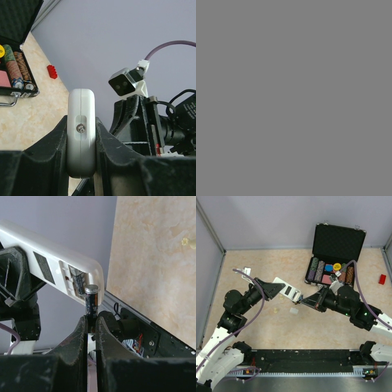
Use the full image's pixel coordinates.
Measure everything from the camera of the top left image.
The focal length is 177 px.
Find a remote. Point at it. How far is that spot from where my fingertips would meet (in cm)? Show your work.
Where the fingertips would meet: at (80, 121), depth ≈ 14.9 cm
Remote: at (82, 118), depth ≈ 10.7 cm
Ahead = object depth - fingertip depth = 10.7 - 14.9 = -4.2 cm
Right of the fingertips ≈ 0.1 cm
Down from the fingertips ≈ -0.7 cm
Straight-line distance = √(ahead² + right² + down²) = √((-4.2)² + 0.1² + (-0.7)²) = 4.3 cm
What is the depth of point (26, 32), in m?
0.67
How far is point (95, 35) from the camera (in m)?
0.83
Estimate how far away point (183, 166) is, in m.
0.03
